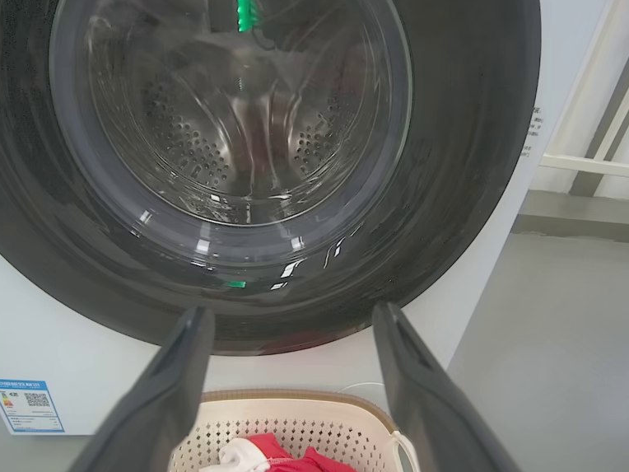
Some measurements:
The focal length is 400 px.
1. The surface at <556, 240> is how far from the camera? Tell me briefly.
About 1.572 meters.
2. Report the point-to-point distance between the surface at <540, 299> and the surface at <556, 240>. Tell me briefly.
Close to 0.489 meters.
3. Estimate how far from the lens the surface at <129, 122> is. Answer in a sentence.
It's roughly 0.386 meters from the lens.
